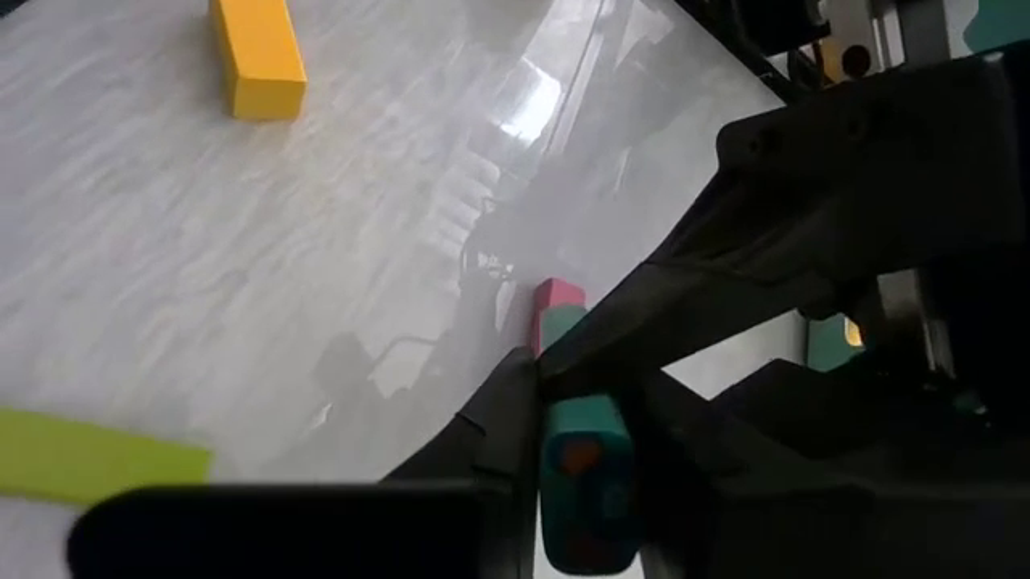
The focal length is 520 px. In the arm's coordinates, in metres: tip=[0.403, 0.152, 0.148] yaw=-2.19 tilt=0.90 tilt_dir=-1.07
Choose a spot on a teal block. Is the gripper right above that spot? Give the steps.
Teal block: at (581, 460)
Where the gripper would land: (566, 379)
Offset right in the picture ≈ -0.015 m, after correcting for the viewing angle (in raw pixels, the point is right of the landing spot)
Offset up in the picture ≈ -0.019 m
Picture right, in the arm's axes = (cos(yaw), sin(yaw)) = (cos(-2.19), sin(-2.19)) = (-0.580, -0.814)
Picture up, in the arm's axes = (-sin(yaw), cos(yaw)) = (0.814, -0.580)
Move = offset right × picture right + offset up × picture up = -0.015 × (-0.580, -0.814) + (-0.019) × (0.814, -0.580) = (-0.007, 0.023) m
Goal = tip + move = (0.403, 0.152) + (-0.007, 0.023) = (0.396, 0.175) m
Length of the move = √((-0.007)² + 0.023²) = 0.024 m
Lined up (within 0.02 m)? 0.024 ≥ 0.02, so no
